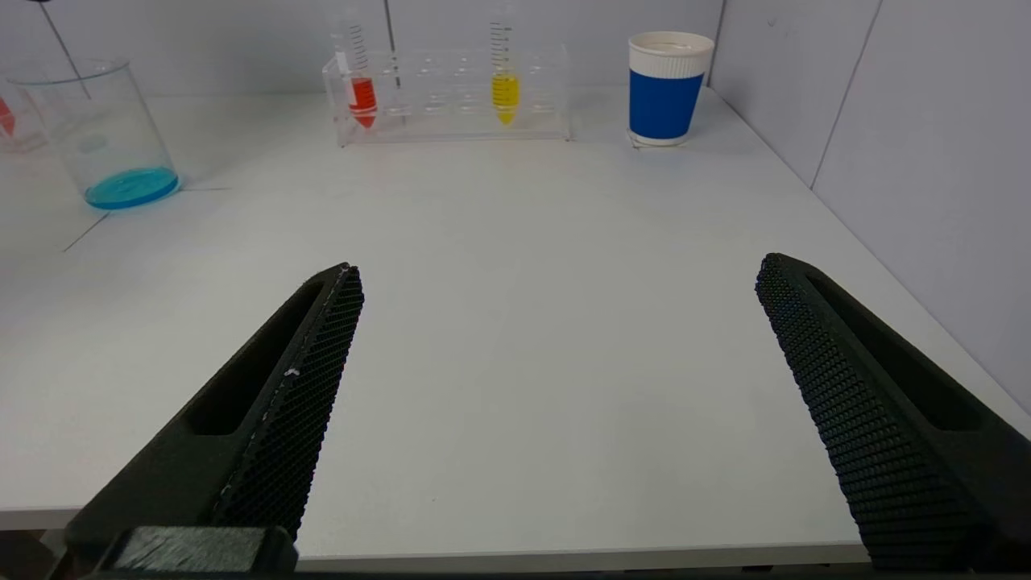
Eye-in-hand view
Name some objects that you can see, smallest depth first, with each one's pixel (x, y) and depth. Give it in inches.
clear plastic cup: [93, 113]; 15.3 in
blue and white paper cup: [668, 70]; 18.4 in
test tube: [505, 80]; 20.1 in
test tube: [347, 35]; 22.6 in
clear test tube rack: [421, 95]; 23.6 in

